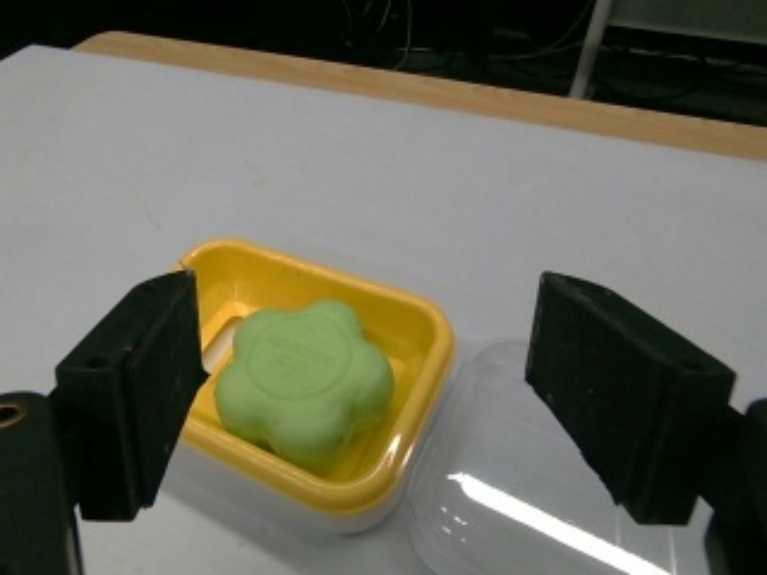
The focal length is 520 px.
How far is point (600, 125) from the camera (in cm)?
35.9
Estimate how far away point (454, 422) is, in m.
0.211
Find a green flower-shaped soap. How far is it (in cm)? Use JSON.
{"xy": [305, 386], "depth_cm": 17.8}
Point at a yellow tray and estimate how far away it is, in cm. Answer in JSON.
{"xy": [252, 279], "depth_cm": 24.9}
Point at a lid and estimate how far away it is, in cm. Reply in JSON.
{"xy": [516, 513], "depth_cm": 18.6}
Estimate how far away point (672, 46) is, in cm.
161.7
